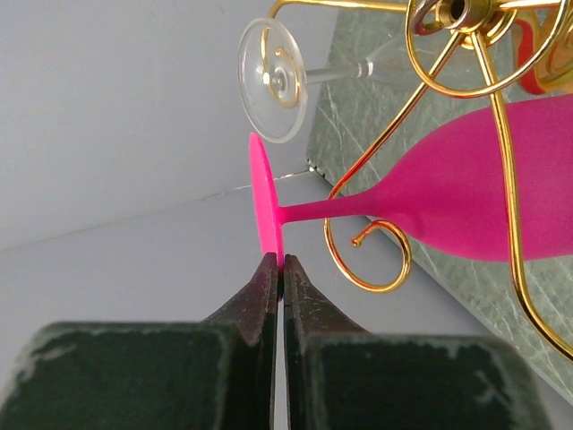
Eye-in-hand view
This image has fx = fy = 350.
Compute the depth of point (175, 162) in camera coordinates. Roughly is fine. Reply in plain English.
Looks like 58 centimeters.
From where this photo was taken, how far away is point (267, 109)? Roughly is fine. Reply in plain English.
Depth: 22 centimeters.
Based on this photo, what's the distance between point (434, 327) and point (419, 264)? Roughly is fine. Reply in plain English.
About 11 centimeters, straight-line.
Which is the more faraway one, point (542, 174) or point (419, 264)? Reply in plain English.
Point (419, 264), it's more distant.
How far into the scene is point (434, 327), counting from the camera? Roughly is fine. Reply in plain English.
Looks like 52 centimeters.
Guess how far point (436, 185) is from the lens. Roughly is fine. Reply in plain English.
Looks like 15 centimeters.
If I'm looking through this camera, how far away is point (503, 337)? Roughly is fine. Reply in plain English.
Close to 48 centimeters.
